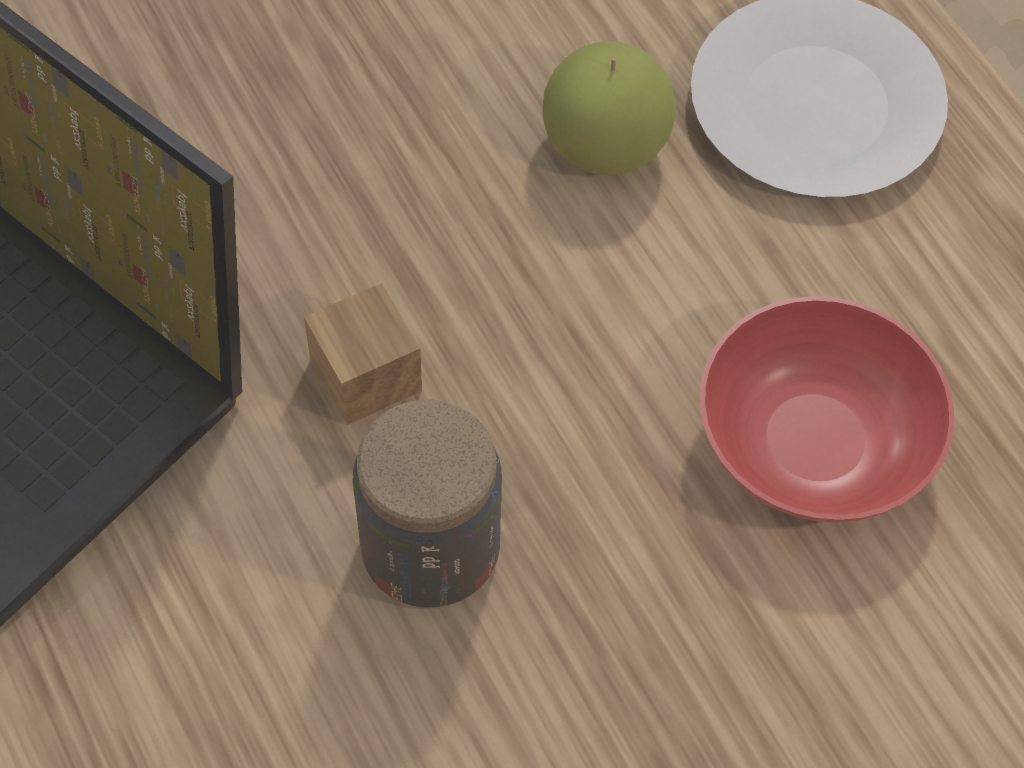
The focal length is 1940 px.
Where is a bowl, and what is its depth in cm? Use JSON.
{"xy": [826, 409], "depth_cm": 115.2}
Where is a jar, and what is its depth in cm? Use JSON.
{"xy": [428, 503], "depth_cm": 99.9}
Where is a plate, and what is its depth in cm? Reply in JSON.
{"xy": [819, 95], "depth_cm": 126.7}
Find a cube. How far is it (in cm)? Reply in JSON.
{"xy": [364, 353], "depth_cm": 111.2}
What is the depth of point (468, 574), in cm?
106.0
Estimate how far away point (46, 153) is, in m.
1.098
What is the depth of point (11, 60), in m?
1.053
